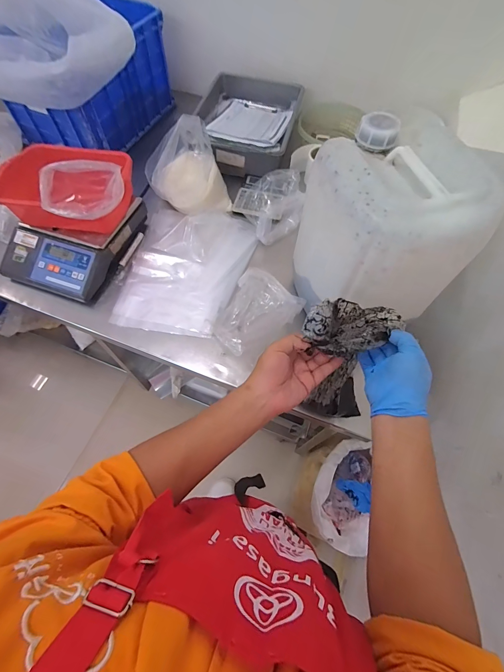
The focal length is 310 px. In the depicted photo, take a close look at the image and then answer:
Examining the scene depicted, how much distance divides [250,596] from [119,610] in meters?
0.11

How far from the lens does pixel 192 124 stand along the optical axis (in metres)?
0.80

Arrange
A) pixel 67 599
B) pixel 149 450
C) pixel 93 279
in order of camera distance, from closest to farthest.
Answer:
pixel 67 599 < pixel 149 450 < pixel 93 279

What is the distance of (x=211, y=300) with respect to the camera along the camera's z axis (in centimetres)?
77.9

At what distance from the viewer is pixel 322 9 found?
99.2 centimetres

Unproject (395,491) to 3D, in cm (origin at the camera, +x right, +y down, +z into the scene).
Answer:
(16.2, 17.6, 34.6)

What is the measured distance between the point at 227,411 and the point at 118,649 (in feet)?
0.78

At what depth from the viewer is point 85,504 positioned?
12.98 inches

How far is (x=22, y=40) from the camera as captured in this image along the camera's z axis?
0.89 m

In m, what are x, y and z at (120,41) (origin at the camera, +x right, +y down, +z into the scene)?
(-0.361, -0.806, 0.835)

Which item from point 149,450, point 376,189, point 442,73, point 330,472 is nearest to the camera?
point 149,450

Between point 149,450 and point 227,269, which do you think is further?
point 227,269

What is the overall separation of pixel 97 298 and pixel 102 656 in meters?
0.73

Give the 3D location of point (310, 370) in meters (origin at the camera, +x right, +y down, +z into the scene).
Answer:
(0.086, 0.050, 0.449)

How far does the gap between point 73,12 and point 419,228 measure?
1204mm

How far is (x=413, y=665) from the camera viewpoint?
0.26 m

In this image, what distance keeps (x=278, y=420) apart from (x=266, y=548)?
1.12 m

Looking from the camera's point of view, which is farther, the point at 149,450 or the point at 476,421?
the point at 476,421

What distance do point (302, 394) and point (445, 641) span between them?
26.1 cm

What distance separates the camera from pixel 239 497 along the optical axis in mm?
463

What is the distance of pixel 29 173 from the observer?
0.75 m

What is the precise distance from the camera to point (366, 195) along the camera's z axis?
443 millimetres

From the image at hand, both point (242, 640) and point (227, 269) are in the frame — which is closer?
point (242, 640)
